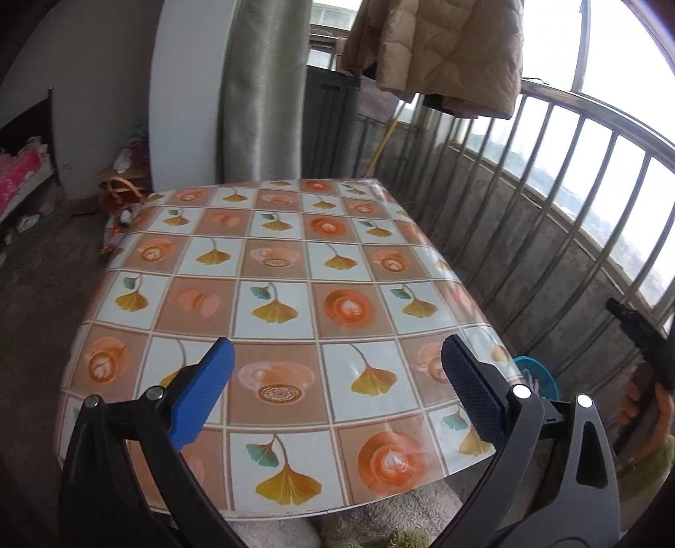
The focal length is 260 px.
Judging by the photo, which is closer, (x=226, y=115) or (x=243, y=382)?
(x=243, y=382)

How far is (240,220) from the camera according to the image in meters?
0.459

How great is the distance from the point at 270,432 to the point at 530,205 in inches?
46.72

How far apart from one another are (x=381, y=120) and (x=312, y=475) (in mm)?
1586

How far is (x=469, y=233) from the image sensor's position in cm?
124.5

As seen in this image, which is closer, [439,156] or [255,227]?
[255,227]

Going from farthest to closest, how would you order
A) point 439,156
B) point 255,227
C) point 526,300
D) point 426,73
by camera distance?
point 439,156
point 526,300
point 426,73
point 255,227

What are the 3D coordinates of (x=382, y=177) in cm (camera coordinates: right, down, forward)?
(32.6, -68.2, 184.4)

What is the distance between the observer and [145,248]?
34.0cm

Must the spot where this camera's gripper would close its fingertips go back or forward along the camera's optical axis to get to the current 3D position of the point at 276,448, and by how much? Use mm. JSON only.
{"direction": "forward", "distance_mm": 55}

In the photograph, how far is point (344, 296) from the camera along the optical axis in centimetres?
35.7

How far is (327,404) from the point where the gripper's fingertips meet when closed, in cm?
14.4

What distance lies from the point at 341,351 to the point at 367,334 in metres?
0.044

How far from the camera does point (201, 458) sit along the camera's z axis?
0.158 meters

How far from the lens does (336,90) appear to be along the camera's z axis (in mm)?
856

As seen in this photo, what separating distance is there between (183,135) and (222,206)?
630 millimetres

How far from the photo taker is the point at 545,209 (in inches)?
30.65

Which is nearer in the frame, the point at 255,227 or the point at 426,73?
the point at 255,227

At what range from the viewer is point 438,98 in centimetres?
87.4

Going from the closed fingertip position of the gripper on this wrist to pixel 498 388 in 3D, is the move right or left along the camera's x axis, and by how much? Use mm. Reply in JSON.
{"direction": "right", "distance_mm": 53}

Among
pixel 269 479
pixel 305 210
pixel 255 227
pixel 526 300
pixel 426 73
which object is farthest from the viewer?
pixel 526 300

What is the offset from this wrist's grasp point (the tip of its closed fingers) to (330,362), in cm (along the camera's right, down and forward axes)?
(-0.9, 6.9, 14.2)

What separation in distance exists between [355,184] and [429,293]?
451 mm

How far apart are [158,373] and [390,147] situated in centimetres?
186.9

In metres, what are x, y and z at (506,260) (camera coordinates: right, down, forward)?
(0.779, -0.037, 1.024)

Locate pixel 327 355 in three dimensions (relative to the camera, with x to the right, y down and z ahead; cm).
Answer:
(-1.3, 9.7, 28.0)

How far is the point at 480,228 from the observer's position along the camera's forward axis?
117.9 cm
